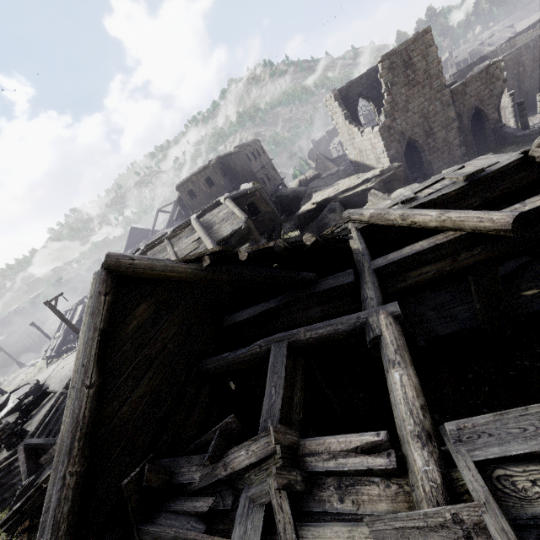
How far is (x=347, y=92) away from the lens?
23.8 meters

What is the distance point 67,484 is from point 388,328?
5032 mm

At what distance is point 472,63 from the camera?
3734 centimetres

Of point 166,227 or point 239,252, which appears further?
point 166,227

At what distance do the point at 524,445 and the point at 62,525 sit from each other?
527 centimetres

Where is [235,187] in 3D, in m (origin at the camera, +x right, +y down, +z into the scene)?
(-3.34, -8.04, 26.38)

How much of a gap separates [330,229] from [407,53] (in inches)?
810

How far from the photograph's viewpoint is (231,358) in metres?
6.00

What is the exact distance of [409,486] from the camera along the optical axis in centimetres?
268

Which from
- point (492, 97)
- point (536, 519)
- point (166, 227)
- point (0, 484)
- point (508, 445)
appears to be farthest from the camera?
point (166, 227)

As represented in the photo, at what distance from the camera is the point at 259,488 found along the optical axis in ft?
10.9

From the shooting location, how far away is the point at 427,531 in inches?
90.0

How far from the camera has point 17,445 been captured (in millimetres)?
13375

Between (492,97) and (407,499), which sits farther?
(492,97)

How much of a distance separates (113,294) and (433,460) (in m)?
5.47

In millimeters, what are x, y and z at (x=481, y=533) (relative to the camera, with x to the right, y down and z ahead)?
(1587, 1980, 2027)

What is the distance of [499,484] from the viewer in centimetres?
235

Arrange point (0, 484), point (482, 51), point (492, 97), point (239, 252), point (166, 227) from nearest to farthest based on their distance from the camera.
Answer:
point (239, 252) → point (0, 484) → point (492, 97) → point (166, 227) → point (482, 51)

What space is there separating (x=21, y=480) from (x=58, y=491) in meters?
14.1

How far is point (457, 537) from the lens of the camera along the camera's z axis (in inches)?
83.4

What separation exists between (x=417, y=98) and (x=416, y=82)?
1.02m

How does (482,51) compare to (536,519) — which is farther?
(482,51)

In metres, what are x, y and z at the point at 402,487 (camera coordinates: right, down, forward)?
(1.35, 2.22, 2.76)
